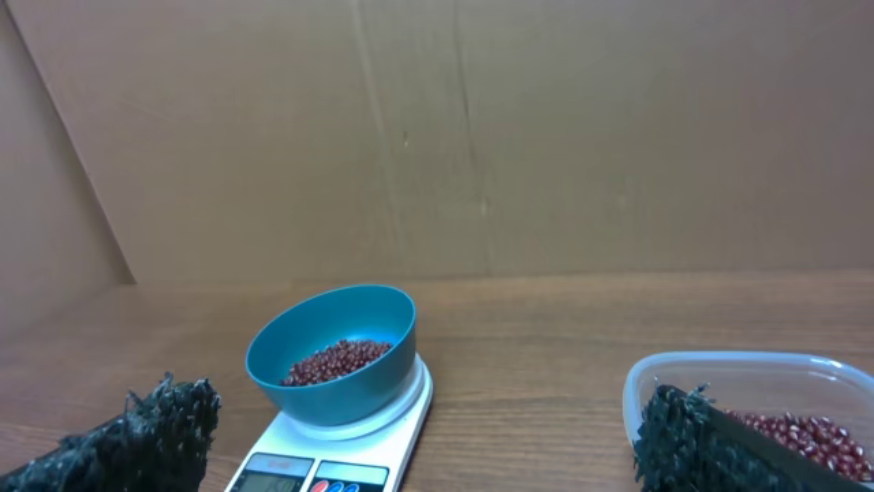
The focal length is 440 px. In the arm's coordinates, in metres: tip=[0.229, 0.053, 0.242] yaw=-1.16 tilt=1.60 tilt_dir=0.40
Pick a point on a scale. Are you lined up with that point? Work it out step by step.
Scale: pixel (389, 431)
Going straight down, the gripper lands: below the image
Offset right in the image ~ -0.083 m
Offset up in the image ~ 0.232 m
Image right, in the arm's axes = (cos(yaw), sin(yaw)) = (cos(-1.16), sin(-1.16)) = (0.399, -0.917)
Image up, in the arm's axes = (-sin(yaw), cos(yaw)) = (0.917, 0.399)
Move = offset right * image right + offset up * image up = -0.083 * (0.399, -0.917) + 0.232 * (0.917, 0.399) = (0.180, 0.169) m
Goal = tip + move = (0.229, 0.053) + (0.180, 0.169) = (0.409, 0.222) m
Length of the move = sqrt(0.180**2 + 0.169**2) = 0.247 m
Lined up (within 0.02 m)? 0.247 >= 0.02, so no
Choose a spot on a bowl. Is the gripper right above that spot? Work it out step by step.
Bowl: pixel (342, 390)
Going straight down, the gripper lands: below the image
Offset right in the image ~ -0.108 m
Offset up in the image ~ 0.216 m
Image right, in the arm's axes = (cos(yaw), sin(yaw)) = (cos(-1.16), sin(-1.16)) = (0.399, -0.917)
Image up, in the arm's axes = (-sin(yaw), cos(yaw)) = (0.917, 0.399)
Move = offset right * image right + offset up * image up = -0.108 * (0.399, -0.917) + 0.216 * (0.917, 0.399) = (0.155, 0.185) m
Goal = tip + move = (0.229, 0.053) + (0.155, 0.185) = (0.384, 0.238) m
Length of the move = sqrt(0.155**2 + 0.185**2) = 0.241 m
Lined up (within 0.02 m)? 0.241 >= 0.02, so no
